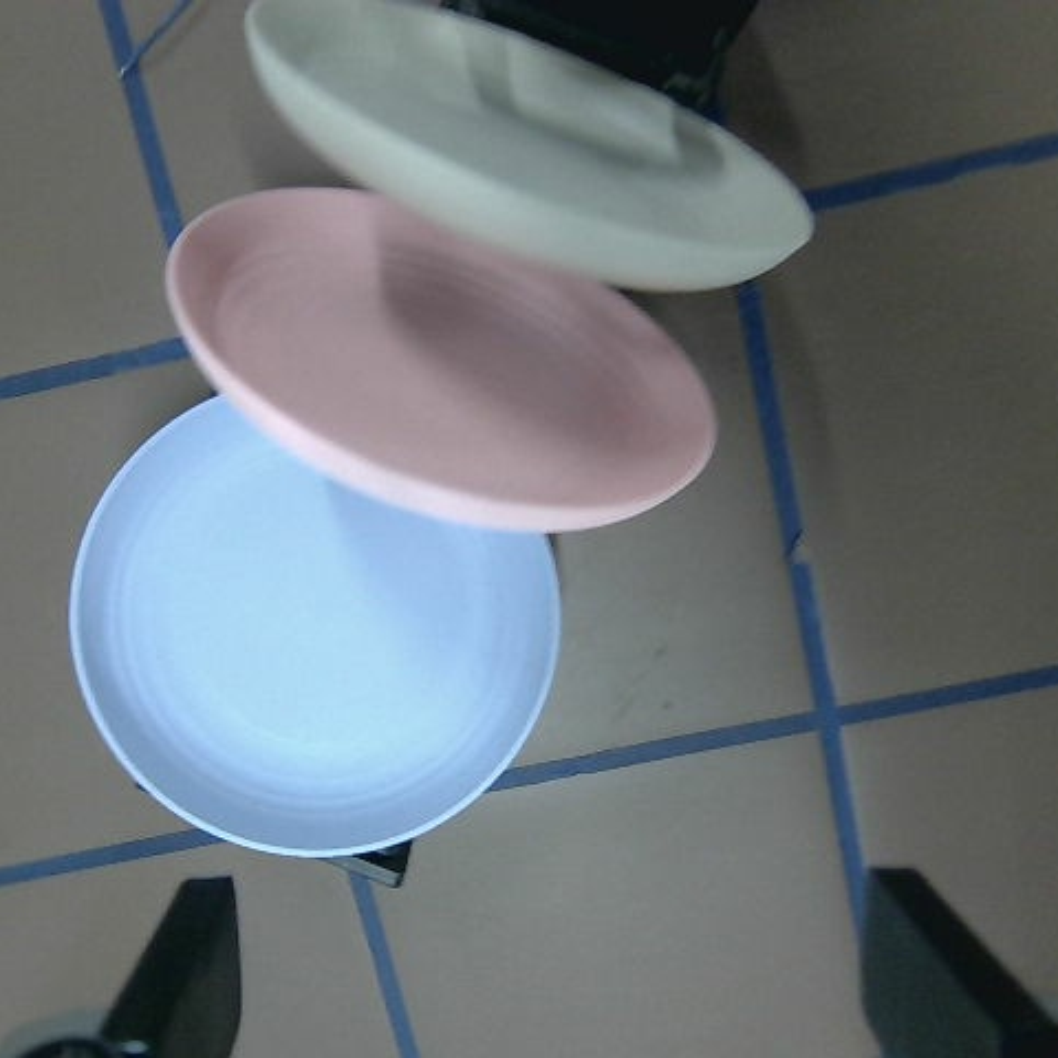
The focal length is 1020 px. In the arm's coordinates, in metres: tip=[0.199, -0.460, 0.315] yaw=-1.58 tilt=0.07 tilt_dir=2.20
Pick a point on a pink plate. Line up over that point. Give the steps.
Pink plate: pixel (468, 384)
Going straight down, the gripper lands at: (531, 564)
Gap right in the image ≈ -0.022 m
Gap up in the image ≈ 0.078 m
Image right, in the arm's axes = (cos(yaw), sin(yaw)) = (cos(-1.58), sin(-1.58)) = (-0.009, -1.000)
Image up, in the arm's axes = (-sin(yaw), cos(yaw)) = (1.000, -0.009)
Move = gap right * image right + gap up * image up = -0.022 * (-0.009, -1.000) + 0.078 * (1.000, -0.009) = (0.078, 0.021) m
New position = tip + move = (0.199, -0.460) + (0.078, 0.021) = (0.277, -0.439) m
Distance to move = sqrt(0.078^2 + 0.021^2) = 0.081 m
Lined up already (within 0.02 m)? 0.081 >= 0.02, so no
